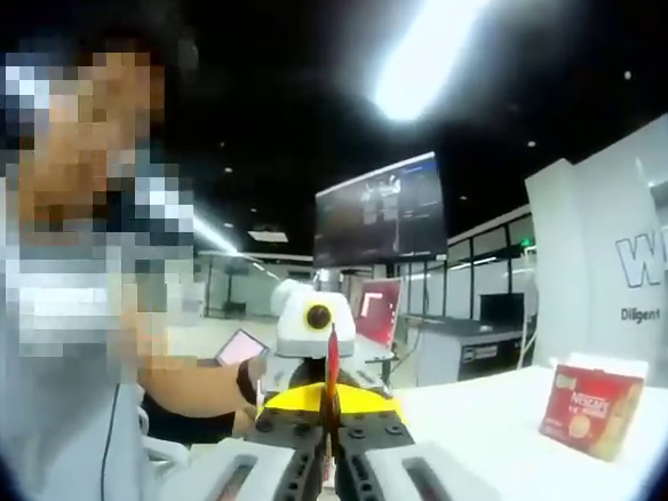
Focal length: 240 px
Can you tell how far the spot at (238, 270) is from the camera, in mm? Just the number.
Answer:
4482
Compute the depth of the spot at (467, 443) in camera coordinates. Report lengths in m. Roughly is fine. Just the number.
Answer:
0.32
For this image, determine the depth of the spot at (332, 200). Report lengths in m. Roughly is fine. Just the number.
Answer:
1.03
